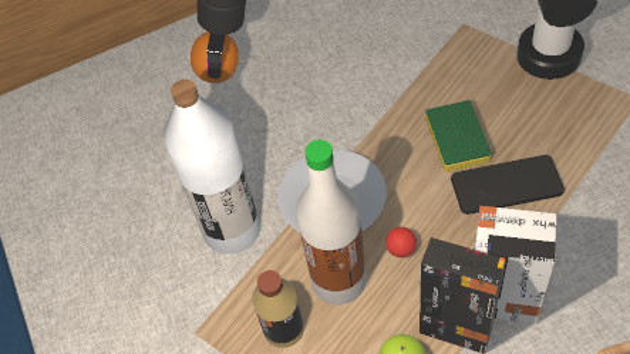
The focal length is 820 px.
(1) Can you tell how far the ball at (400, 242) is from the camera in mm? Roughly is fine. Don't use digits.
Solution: One thousand one hundred sixteen millimetres.
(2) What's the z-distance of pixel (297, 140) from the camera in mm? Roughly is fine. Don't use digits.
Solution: One thousand two hundred eighty-four millimetres.
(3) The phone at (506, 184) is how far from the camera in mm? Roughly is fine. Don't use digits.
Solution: One thousand one hundred ninety millimetres.
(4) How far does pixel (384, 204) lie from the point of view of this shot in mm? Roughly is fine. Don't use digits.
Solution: One thousand one hundred seventy-six millimetres.
